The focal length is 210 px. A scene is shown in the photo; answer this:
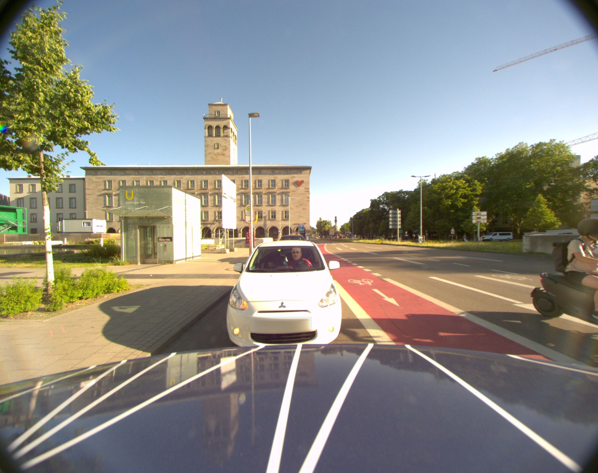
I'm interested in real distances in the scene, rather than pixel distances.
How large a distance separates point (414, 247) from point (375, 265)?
50.3ft

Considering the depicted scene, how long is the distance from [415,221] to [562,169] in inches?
1442

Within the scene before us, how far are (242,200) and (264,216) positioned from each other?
723 centimetres

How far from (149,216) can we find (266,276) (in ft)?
32.8

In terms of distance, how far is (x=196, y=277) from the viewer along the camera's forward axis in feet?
27.2

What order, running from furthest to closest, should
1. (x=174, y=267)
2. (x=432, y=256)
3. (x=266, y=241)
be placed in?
(x=266, y=241) > (x=432, y=256) > (x=174, y=267)

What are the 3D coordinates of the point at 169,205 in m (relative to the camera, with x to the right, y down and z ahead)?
(-7.00, -1.79, 11.25)

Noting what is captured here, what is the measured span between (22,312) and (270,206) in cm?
5292

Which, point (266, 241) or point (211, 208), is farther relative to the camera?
point (211, 208)

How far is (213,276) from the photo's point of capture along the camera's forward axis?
8.40m

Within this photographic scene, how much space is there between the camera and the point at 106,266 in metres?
10.9

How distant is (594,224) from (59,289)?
7558 centimetres

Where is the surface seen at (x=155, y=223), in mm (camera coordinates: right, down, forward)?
(-7793, -837, 11303)

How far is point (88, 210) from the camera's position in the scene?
55.0m

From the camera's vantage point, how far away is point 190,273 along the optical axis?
9.17 metres

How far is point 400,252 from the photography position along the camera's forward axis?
17.7 meters

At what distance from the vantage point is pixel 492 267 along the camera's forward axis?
9.49 metres

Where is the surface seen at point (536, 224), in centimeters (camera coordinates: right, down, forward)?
(3112, -191, 2765)

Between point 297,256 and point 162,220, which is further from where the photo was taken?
point 162,220

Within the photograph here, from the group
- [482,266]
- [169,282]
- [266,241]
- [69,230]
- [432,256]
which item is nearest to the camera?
[169,282]

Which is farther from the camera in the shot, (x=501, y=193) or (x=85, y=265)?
(x=501, y=193)

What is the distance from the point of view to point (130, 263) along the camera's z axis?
37.2ft

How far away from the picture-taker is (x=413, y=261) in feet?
40.4
